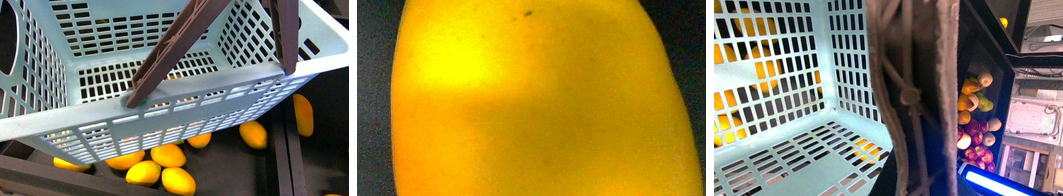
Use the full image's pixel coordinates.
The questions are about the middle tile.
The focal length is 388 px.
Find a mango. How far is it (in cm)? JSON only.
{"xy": [549, 152], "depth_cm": 6.1}
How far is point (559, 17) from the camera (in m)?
0.062
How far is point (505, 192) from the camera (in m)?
0.062
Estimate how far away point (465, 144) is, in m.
0.063
